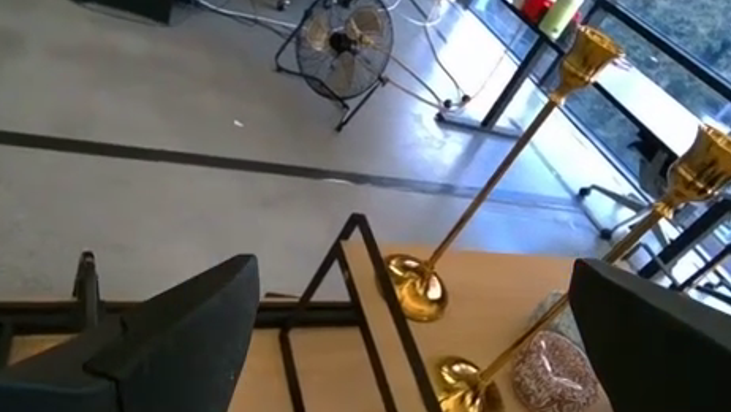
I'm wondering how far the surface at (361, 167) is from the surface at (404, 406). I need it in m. 2.05 m.
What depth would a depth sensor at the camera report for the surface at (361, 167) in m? 2.36 m.
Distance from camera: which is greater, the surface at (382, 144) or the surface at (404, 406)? The surface at (382, 144).
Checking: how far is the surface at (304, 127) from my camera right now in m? 2.40 m.
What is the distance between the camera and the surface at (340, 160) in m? 2.34 m.
